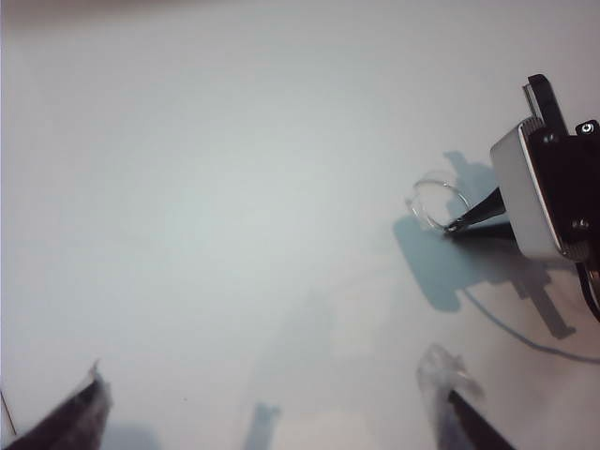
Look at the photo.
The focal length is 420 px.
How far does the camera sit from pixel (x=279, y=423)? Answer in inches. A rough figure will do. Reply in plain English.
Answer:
I'd say 10 in.
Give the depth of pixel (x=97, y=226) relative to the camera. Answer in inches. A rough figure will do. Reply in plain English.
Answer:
Close to 11 in.
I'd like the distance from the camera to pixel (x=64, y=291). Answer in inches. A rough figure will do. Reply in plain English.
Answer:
10 in, roughly.
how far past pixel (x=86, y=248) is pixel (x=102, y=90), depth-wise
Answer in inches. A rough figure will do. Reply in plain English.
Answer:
3 in farther.
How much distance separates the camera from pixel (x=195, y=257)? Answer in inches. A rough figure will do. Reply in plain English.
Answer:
Looks like 12 in.
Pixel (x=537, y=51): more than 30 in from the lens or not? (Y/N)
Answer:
N
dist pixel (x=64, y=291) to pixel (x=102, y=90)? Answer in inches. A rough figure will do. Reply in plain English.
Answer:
~7 in
